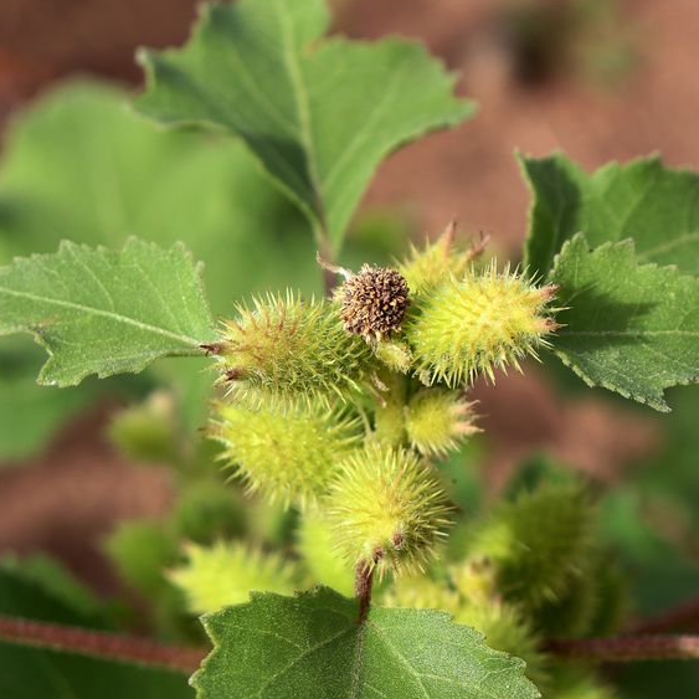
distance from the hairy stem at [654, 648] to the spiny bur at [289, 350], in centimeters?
roughly 7.0 cm
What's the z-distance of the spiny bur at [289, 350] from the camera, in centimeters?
Roughly 24.2 cm from the viewpoint.
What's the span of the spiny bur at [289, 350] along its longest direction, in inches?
My estimate is 0.8 in.
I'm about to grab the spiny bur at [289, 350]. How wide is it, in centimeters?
That'd be about 1.3 cm.
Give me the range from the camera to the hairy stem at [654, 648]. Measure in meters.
0.274 m from the camera.
